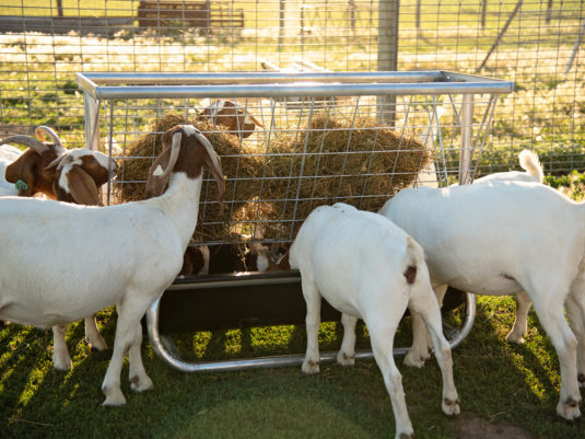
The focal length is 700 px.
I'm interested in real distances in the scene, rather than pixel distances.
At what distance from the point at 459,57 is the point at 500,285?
13.3 meters

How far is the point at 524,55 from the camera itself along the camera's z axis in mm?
17589

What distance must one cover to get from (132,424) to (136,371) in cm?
43

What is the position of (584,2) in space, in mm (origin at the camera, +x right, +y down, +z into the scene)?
(3493, -2590, 8372)

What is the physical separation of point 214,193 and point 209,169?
0.50m

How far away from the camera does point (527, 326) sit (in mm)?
5128

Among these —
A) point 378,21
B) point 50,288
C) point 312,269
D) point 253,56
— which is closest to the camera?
point 50,288

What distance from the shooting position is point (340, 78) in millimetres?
5640

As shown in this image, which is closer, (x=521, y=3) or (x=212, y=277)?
(x=212, y=277)

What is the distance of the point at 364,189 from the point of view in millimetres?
4664

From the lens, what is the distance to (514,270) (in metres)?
3.81

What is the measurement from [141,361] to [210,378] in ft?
1.42

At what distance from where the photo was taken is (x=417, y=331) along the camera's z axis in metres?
4.44

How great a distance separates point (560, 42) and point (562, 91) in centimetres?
360

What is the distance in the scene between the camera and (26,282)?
3.46 metres

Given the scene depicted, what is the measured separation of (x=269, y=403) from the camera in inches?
157

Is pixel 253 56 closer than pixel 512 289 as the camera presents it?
No

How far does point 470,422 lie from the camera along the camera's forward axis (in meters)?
3.87

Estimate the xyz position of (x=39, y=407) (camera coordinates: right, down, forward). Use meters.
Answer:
(-1.43, 1.07, 3.97)

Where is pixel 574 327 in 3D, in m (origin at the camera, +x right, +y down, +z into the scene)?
(1.69, 0.65, 4.19)

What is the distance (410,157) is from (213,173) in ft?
4.91

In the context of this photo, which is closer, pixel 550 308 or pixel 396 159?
pixel 550 308

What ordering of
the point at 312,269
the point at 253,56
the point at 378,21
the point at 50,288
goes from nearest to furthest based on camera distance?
1. the point at 50,288
2. the point at 312,269
3. the point at 378,21
4. the point at 253,56
